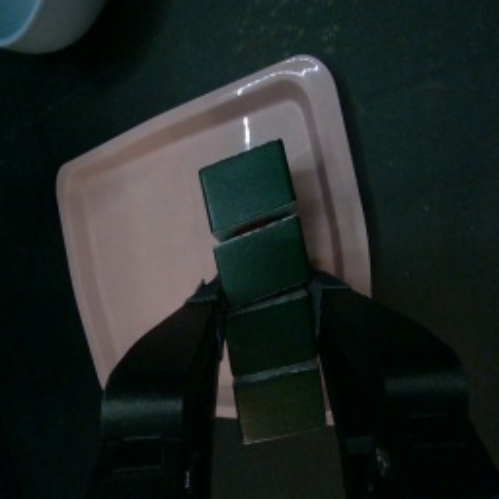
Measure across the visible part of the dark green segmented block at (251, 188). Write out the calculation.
Real size ≈ 3.3 cm
Opposite edges: (208, 205), (290, 174)
Size in pixels = √((290 - 208)² + (205 - 174)²) = 88 px
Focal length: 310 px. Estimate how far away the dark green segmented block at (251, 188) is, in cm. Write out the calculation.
Depth = focal length · real size / size in pixels = 310 · 3.3 / 88 = 11.6 cm
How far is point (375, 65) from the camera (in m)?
0.144
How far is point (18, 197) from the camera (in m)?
0.253
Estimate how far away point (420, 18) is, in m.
0.135
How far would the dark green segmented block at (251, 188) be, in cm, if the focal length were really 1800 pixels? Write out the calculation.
Depth = focal length · real size / size in pixels = 1800 · 3.3 / 88 = 67.5 cm
